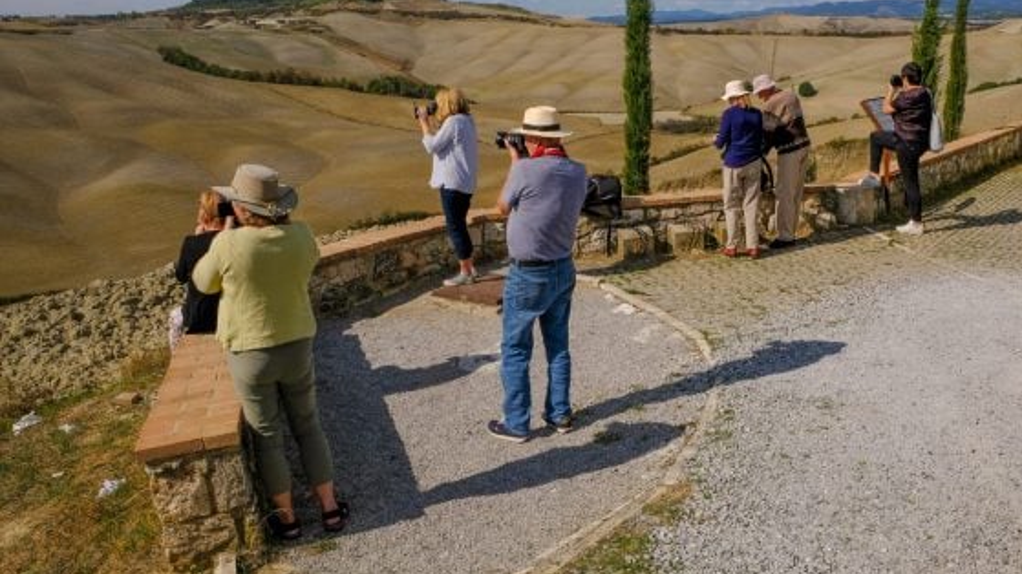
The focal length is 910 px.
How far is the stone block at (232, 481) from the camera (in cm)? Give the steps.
Opposite edges: (231, 450), (231, 511)
Physical size ~ 28.3 cm
Size in the image = 511 - 450 = 61 px
Depth = focal length * physical size / size in the image = 910 * 28.3 / 61 = 422.2 cm
